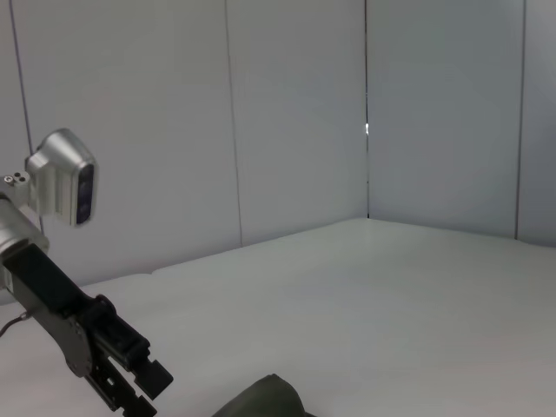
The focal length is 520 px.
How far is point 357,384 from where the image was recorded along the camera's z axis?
507 mm

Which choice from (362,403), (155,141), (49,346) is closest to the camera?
(362,403)

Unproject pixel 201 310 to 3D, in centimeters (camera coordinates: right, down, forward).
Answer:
(-11.2, 13.8, 72.5)

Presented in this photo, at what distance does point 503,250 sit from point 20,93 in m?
0.84

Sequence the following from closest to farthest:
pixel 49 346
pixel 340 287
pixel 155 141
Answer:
pixel 49 346 < pixel 340 287 < pixel 155 141

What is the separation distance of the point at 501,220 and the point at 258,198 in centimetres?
48.1

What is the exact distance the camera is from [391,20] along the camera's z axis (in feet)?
3.77

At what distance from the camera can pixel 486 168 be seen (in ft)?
3.40

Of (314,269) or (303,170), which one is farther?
(303,170)

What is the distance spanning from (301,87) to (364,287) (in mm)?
516

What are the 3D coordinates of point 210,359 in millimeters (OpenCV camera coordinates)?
(-78, 162, 575)

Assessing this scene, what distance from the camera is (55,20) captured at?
80.1cm

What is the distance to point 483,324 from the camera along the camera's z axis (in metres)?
0.64

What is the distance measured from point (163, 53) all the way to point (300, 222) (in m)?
0.47

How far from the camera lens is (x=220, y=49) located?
0.99m

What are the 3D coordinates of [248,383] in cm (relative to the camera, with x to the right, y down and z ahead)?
(-3.4, 16.9, 51.7)

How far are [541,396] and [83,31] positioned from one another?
0.79 metres

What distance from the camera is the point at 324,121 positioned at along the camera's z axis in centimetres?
117.7

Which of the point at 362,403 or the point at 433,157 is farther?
the point at 433,157

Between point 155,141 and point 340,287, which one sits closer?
point 340,287

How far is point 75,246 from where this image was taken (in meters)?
0.86

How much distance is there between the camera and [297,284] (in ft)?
2.68

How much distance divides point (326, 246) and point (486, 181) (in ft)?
1.11
